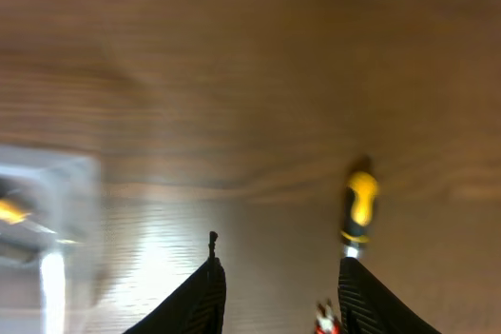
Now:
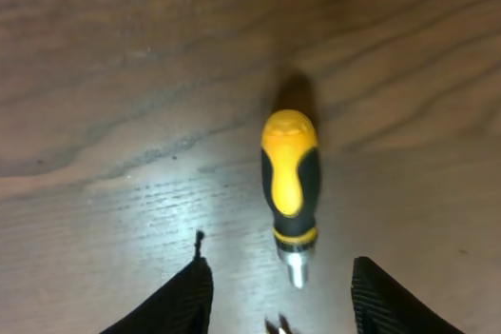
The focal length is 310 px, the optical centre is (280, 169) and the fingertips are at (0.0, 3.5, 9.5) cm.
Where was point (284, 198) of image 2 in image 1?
[361, 214]
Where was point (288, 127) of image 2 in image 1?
[365, 178]
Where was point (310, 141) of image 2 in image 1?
[375, 187]
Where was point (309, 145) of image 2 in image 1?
[374, 188]
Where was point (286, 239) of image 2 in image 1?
[352, 238]
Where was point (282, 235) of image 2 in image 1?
[350, 236]
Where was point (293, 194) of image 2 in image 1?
[364, 212]
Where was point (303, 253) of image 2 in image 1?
[359, 249]
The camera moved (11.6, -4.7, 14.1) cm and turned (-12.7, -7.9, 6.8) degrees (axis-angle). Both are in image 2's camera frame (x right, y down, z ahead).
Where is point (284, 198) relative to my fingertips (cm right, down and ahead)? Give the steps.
In image 1: (361, 214)
Lens distortion: small
Corrected for the turn = (361, 214) rotated by (12.7, 7.9, -6.8) degrees = (409, 132)
Disparity in x = 409 − 284 = 125 px
Pixels from centre = 409 − 280 = 129 px
Depth = (focal length × move right − pixels from centre × move ahead) ÷ disparity = (310 × 11.6 − 129 × 14.1) ÷ 125 = (3596 − 1818.9) ÷ 125 = 1777.1 ÷ 125 = 14.2 cm
Right of the camera = (x − centre x) × depth ÷ focal length = (284 − 280) × 14.2 ÷ 310 = 0.2 cm
Down from the camera = (y − centre y) × depth ÷ focal length = (198 − 169) × 14.2 ÷ 310 = 1.3 cm
Offset = (right, down, depth) − fingertips = (0.2, 1.3, 14.2) − (0.0, 3.5, 9.5) = (0.2, -2.2, 4.7) cm
Between the fingers? no
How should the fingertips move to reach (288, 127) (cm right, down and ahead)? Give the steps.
In image 1: (365, 178)
Lens distortion: small
Corrected for the turn = (365, 178) rotated by (12.7, 7.9, -6.8) degrees = (412, 94)
Disparity in x = 412 − 288 = 124 px
Pixels from centre = 412 − 280 = 132 px
Depth = (focal length × move right − pixels from centre × move ahead) ÷ disparity = (310 × 11.6 − 132 × 14.1) ÷ 124 = (3596 − 1861.2) ÷ 124 = 1734.8 ÷ 124 = 14.0 cm
Right of the camera = (x − centre x) × depth ÷ focal length = (288 − 280) × 14.0 ÷ 310 = 0.4 cm
Down from the camera = (y − centre y) × depth ÷ focal length = (127 − 169) × 14.0 ÷ 310 = -1.9 cm
Offset = (right, down, depth) − fingertips = (0.4, -1.9, 14.0) − (0.0, 3.5, 9.5) = (0.4, -5.4, 4.5) cm
Between the fingers? no
